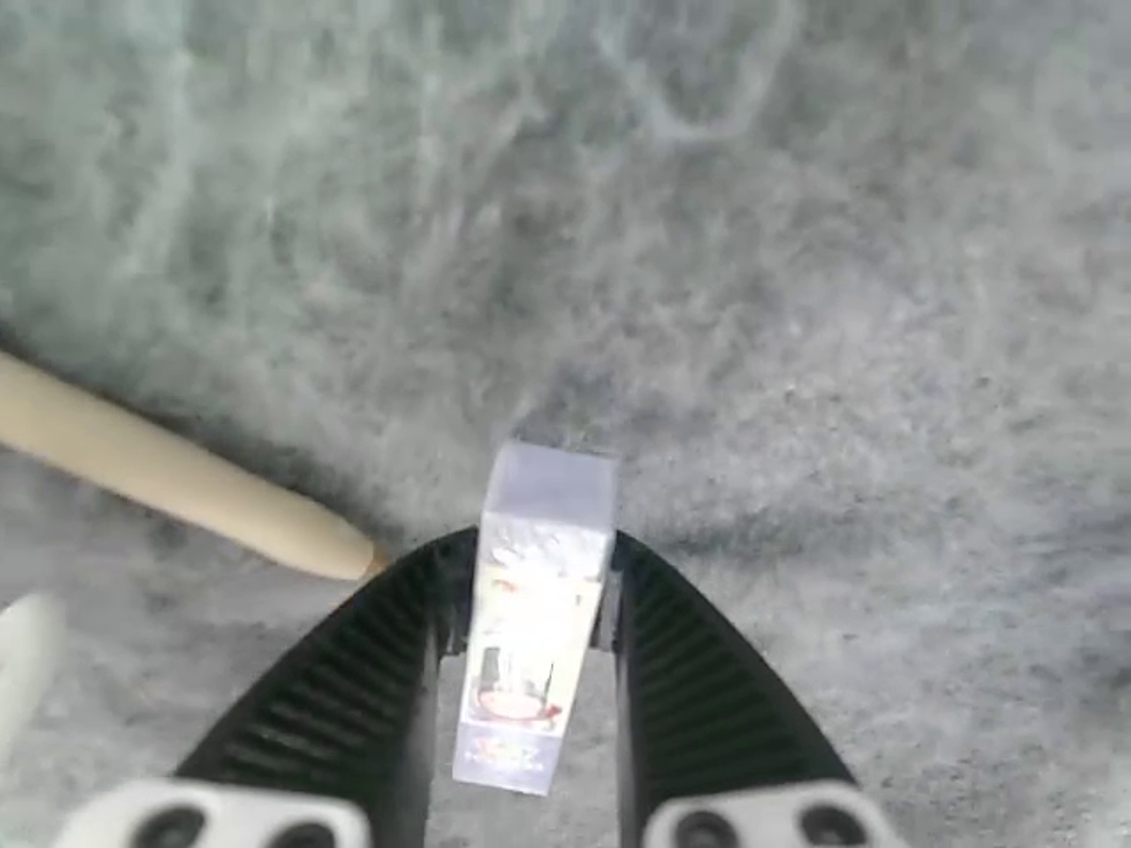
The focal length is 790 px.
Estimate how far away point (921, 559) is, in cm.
17.1
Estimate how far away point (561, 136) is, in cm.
12.1
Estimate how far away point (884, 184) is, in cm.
12.7
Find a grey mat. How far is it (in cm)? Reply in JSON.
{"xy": [849, 265], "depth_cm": 13.4}
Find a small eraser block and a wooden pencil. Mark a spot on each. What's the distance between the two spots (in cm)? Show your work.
Small eraser block: pixel (532, 638), depth: about 12.6 cm
Wooden pencil: pixel (179, 479), depth: about 13.4 cm
Gap in the image plane: about 6.4 cm
Depth gap = 13.4 - 12.6 = 0.8 cm
Straight-line distance = sqrt(gap in the image plane^2 + depth gap^2) = sqrt(6.4^2 + 0.8^2) = 6.4 cm
